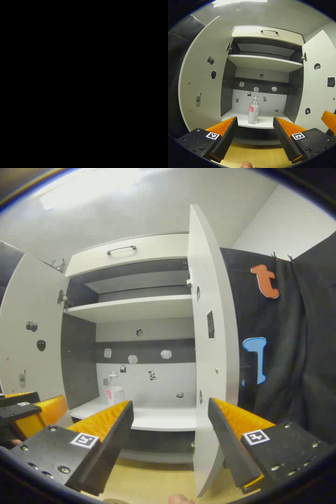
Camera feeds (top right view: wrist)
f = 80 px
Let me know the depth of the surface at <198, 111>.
20.0cm
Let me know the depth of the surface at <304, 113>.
28.5cm
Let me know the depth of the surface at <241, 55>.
41.3cm
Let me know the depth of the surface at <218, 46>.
27.5cm
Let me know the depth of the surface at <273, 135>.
45.1cm
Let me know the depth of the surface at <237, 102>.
64.2cm
